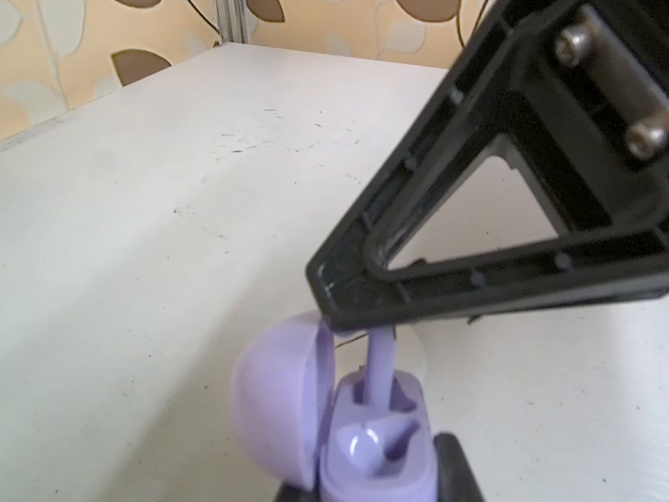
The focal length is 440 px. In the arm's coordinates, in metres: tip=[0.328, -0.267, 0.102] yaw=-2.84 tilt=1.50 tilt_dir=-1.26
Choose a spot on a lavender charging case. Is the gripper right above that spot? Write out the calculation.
Lavender charging case: pixel (349, 442)
Going straight down, the gripper lands at: (377, 461)
Error right in the image ≈ -0.004 m
Error up in the image ≈ -0.007 m (as if seen from straight overhead; perspective puts the point's pixel above the landing spot)
Image right, in the arm's axes = (cos(yaw), sin(yaw)) = (cos(-2.84), sin(-2.84)) = (-0.955, -0.297)
Image up, in the arm's axes = (-sin(yaw), cos(yaw)) = (0.297, -0.955)
Move = error right × image right + error up × image up = -0.004 × (-0.955, -0.297) + (-0.007) × (0.297, -0.955) = (0.002, 0.008) m
Goal = tip + move = (0.328, -0.267) + (0.002, 0.008) = (0.330, -0.259) m
Length of the move = √(0.002² + 0.008²) = 0.008 m
Lined up (within 0.02 m)? 0.008 < 0.02, so yes
